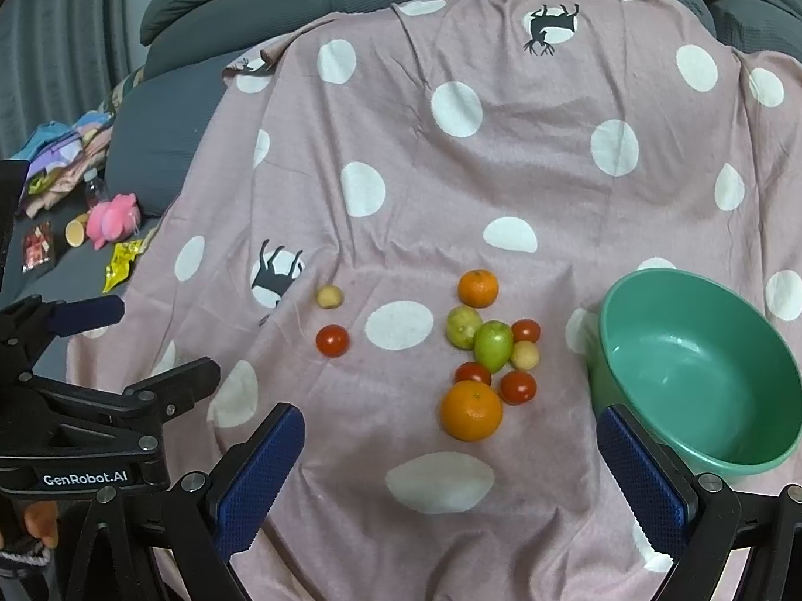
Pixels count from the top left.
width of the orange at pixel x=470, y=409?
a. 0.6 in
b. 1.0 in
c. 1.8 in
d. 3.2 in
c.
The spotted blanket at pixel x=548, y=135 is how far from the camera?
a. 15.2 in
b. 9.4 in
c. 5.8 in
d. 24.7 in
a.
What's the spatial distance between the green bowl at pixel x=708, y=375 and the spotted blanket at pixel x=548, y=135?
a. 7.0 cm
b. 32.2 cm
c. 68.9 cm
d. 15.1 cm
b.
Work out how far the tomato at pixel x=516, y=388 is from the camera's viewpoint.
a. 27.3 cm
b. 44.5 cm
a.
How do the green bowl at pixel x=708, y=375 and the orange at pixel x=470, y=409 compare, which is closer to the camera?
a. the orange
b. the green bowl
a.
